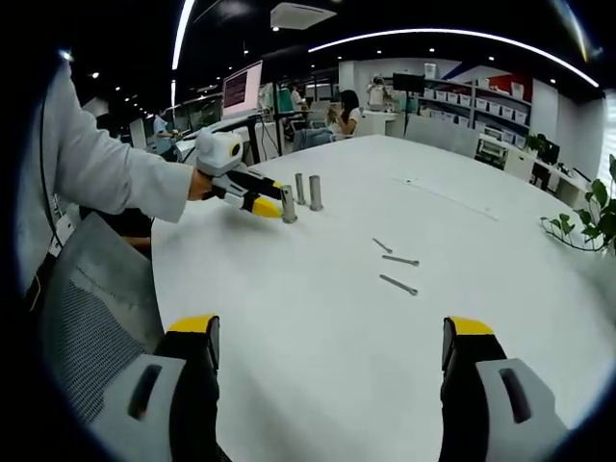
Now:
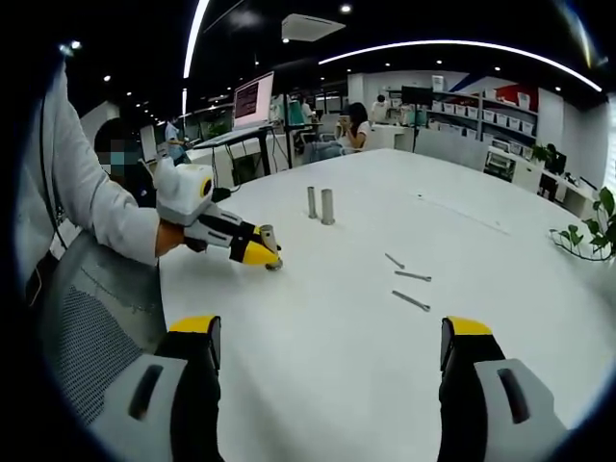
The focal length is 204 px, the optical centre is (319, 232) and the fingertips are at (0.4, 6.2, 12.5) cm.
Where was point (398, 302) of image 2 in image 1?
[386, 287]
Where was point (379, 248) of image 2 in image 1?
[367, 233]
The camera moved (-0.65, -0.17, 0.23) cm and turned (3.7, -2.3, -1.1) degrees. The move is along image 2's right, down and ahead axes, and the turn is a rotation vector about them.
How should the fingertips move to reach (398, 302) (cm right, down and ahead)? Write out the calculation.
Same point in image 1: (386, 287)
Lens distortion: small
Corrected for the turn = (386, 287) rotated by (-3.7, 2.3, 1.1) degrees = (395, 304)
Parallax in x = 395 - 398 = -3 px, too small to triangulate
Depth ~ 21.8 cm
Right of the camera ~ 9.3 cm
Down from the camera ~ 8.3 cm
Offset = (right, down, depth) - fingertips = (9.3, 8.3, 21.8) - (0.4, 6.2, 12.5) = (8.9, 2.1, 9.3) cm
Is that point where the fingertips would close? no
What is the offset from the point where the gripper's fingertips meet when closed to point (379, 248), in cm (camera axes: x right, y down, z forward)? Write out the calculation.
Same point in image 1: (367, 233)
Lens distortion: small
Corrected for the turn = (367, 233) rotated by (-3.7, 2.3, 1.1) degrees = (376, 247)
Parallax in x = 376 - 379 = -3 px, too small to triangulate
Depth ~ 30.9 cm
Right of the camera ~ 9.4 cm
Down from the camera ~ 2.5 cm
Offset = (right, down, depth) - fingertips = (9.4, 2.5, 30.9) - (0.4, 6.2, 12.5) = (9.0, -3.7, 18.4) cm
Is that point where the fingertips would close? no
